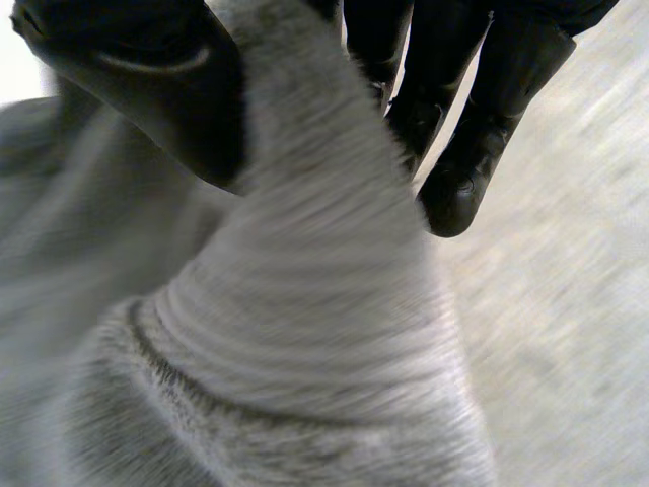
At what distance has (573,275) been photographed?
54.2 cm

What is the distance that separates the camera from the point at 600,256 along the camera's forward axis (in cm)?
54.3

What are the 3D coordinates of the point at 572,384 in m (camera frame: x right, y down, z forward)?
(0.314, 0.180, 0.494)

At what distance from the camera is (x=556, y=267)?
0.551 metres

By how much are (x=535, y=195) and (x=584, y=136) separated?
12.5cm

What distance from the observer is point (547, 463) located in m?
0.469

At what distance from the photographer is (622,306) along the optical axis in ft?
1.682

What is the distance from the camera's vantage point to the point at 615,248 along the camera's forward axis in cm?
54.3

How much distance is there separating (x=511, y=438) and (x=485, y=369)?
8.4 cm

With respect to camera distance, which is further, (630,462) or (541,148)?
(541,148)

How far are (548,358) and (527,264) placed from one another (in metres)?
0.129

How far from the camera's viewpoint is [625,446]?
0.458m

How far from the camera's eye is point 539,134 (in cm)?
62.8

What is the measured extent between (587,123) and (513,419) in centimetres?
45.8

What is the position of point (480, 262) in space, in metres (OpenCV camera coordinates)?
(0.231, 0.032, 0.579)
